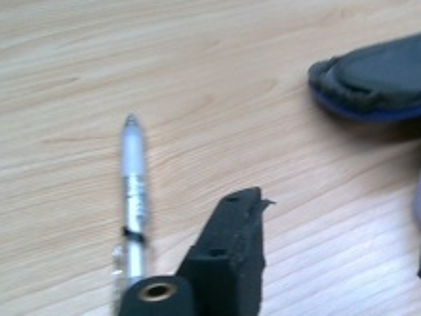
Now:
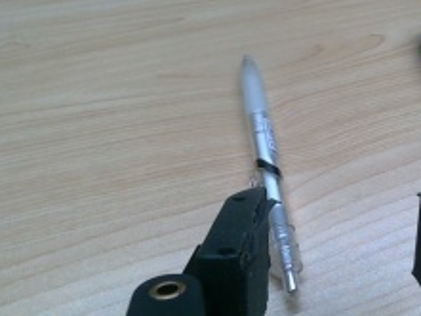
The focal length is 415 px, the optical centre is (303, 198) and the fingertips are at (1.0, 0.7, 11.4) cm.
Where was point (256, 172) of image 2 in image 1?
[122, 239]
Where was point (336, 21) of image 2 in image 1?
[230, 69]
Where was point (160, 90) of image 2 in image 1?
[43, 157]
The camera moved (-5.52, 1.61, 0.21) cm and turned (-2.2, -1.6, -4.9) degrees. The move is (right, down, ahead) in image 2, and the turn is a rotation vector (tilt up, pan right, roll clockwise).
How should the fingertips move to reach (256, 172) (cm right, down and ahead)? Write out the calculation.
Same point in image 1: (122, 239)
Lens distortion: small
With the camera's turn undone = (122, 239) rotated by (2.2, 1.6, 4.9) degrees = (134, 208)
Parallax in x = 134 - 256 = -122 px
Pixels from centre = 134 - 303 = -169 px
Depth = (focal length × move right - pixels from centre × move ahead) / parallax = (415 × (-5.52) - (-169) × 0.21) / (-122) = (-2290.8 - (-35.49)) / (-122) = -2255.31 / (-122) = 18.5 cm
Right of the camera = (x - centre x) × depth / focal length = (256 - 303) × 18.5 / 415 = -2.1 cm
Down from the camera = (y - centre y) × depth / focal length = (172 - 198) × 18.5 / 415 = -1.2 cm
Offset = (right, down, depth) - fingertips = (-2.1, -1.2, 18.5) - (1.0, 0.7, 11.4) = (-3.1, -1.9, 7.1) cm
Between the fingers? no
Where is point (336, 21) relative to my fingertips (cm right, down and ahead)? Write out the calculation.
Same point in image 1: (230, 69)
Lens distortion: small
With the camera's turn undone = (230, 69) rotated by (2.2, 1.6, 4.9) degrees = (253, 47)
Parallax in x = 253 - 336 = -83 px
Pixels from centre = 253 - 303 = -50 px
Depth = (focal length × move right - pixels from centre × move ahead) / parallax = (415 × (-5.52) - (-50) × 0.21) / (-83) = (-2290.8 - (-10.5)) / (-83) = -2280.3 / (-83) = 27.5 cm
Right of the camera = (x - centre x) × depth / focal length = (336 - 303) × 27.5 / 415 = 2.2 cm
Down from the camera = (y - centre y) × depth / focal length = (21 - 198) × 27.5 / 415 = -11.7 cm
Offset = (right, down, depth) - fingertips = (2.2, -11.7, 27.5) - (1.0, 0.7, 11.4) = (1.2, -12.4, 16.1) cm
Between the fingers? no
